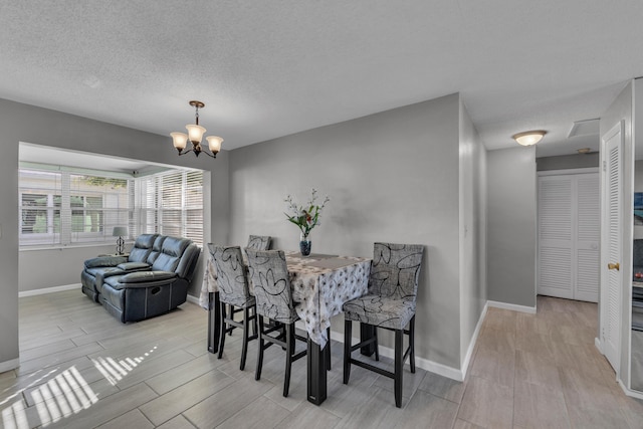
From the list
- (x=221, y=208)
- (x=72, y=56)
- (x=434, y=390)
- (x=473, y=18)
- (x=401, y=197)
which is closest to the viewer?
(x=473, y=18)

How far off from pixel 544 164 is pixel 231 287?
17.9 feet

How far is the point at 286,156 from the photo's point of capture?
3793mm

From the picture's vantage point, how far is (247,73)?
7.06 ft

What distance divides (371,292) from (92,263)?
16.1ft

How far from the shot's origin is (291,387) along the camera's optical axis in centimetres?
232

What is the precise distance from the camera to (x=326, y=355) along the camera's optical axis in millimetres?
2369

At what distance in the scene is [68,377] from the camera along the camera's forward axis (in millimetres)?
2455

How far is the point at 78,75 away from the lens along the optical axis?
219 centimetres

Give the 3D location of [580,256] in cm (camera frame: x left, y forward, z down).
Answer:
(-426, 455, 69)

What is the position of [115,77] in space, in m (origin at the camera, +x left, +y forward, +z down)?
(1.65, 2.21, -1.09)

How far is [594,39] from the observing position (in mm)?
1738

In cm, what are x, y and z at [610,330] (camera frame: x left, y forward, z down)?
(-273, 262, 109)

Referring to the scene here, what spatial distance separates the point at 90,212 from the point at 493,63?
735 centimetres

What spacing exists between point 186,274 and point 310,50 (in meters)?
3.80

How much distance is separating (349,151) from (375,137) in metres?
0.35

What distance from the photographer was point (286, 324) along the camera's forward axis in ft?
7.42

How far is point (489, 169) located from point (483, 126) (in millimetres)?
1360

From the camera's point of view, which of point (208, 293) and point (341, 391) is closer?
point (341, 391)

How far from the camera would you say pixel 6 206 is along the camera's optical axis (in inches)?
102

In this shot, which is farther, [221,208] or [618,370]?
[221,208]

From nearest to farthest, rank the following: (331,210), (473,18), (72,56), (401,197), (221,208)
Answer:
(473,18) < (72,56) < (401,197) < (331,210) < (221,208)
